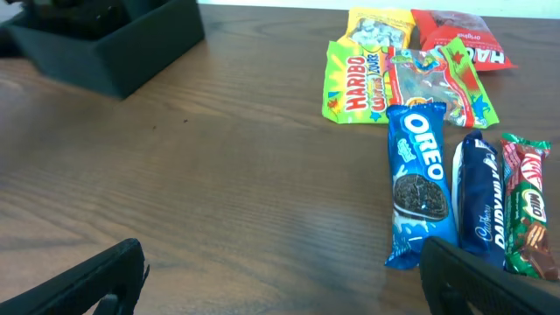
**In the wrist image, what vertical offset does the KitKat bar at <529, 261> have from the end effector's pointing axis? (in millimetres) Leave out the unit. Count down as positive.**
+79

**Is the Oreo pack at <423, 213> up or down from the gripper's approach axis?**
down

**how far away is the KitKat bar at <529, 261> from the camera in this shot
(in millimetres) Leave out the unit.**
199

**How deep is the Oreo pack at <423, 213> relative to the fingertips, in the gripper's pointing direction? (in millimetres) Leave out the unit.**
91

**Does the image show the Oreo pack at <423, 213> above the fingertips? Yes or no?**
yes

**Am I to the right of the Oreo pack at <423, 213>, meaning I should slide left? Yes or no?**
no

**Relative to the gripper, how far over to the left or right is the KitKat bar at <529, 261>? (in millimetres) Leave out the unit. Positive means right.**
+178

